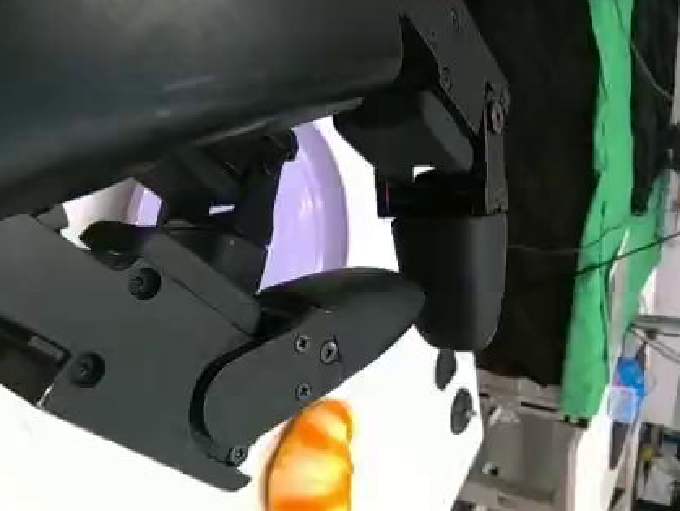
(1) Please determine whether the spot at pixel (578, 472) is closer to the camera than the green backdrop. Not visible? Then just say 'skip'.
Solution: no
